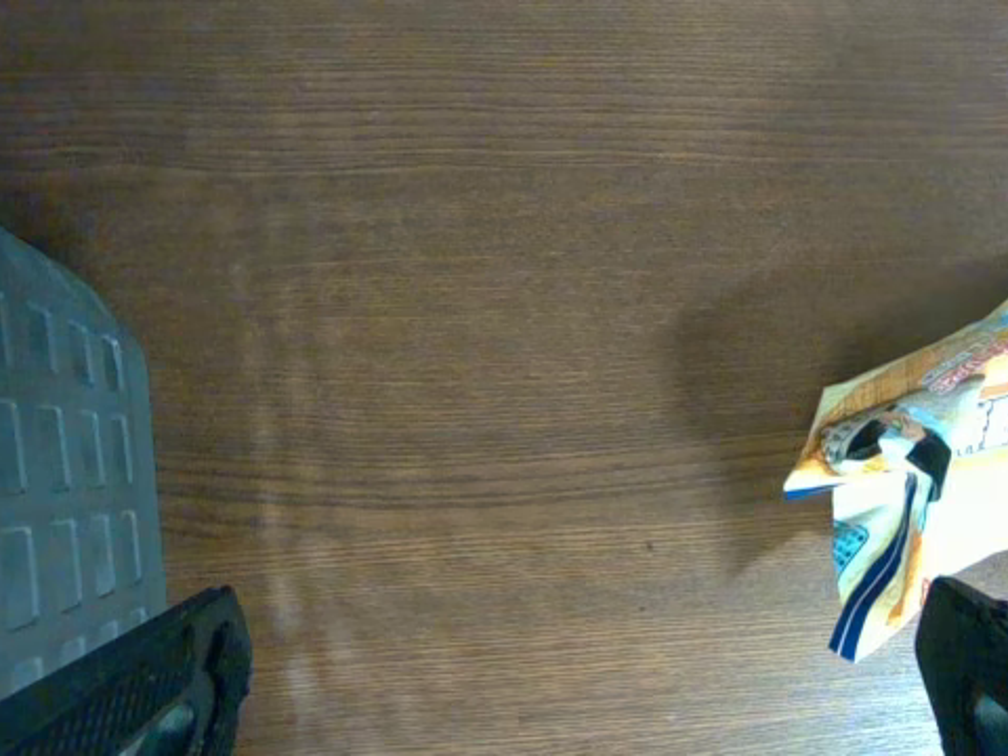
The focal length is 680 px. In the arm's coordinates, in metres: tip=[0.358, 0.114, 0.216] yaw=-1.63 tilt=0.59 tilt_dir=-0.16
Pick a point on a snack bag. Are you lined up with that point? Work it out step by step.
Snack bag: pixel (1002, 448)
Spot straight below the gripper: (554, 515)
Offset right in the image ~ 0.196 m
Offset up in the image ~ 0.032 m
Image right, in the arm's axes = (cos(yaw), sin(yaw)) = (cos(-1.63), sin(-1.63)) = (-0.059, -0.998)
Image up, in the arm's axes = (-sin(yaw), cos(yaw)) = (0.998, -0.059)
Move = offset right * image right + offset up * image up = 0.196 * (-0.059, -0.998) + 0.032 * (0.998, -0.059) = (0.020, -0.197) m
Goal = tip + move = (0.358, 0.114) + (0.020, -0.197) = (0.378, -0.083) m
Length of the move = sqrt(0.020**2 + (-0.197)**2) = 0.198 m
Lined up (within 0.02 m)? 0.198 >= 0.02, so no
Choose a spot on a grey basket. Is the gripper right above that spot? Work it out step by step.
Grey basket: pixel (36, 534)
Spot straight below the gripper: (554, 515)
Offset right in the image ~ -0.165 m
Offset up in the image ~ -0.001 m
Image right, in the arm's axes = (cos(yaw), sin(yaw)) = (cos(-1.63), sin(-1.63)) = (-0.059, -0.998)
Image up, in the arm's axes = (-sin(yaw), cos(yaw)) = (0.998, -0.059)
Move = offset right * image right + offset up * image up = -0.165 * (-0.059, -0.998) + (-0.001) * (0.998, -0.059) = (0.009, 0.165) m
Goal = tip + move = (0.358, 0.114) + (0.009, 0.165) = (0.367, 0.279) m
Length of the move = sqrt(0.009**2 + 0.165**2) = 0.165 m
Lined up (within 0.02 m)? 0.165 >= 0.02, so no
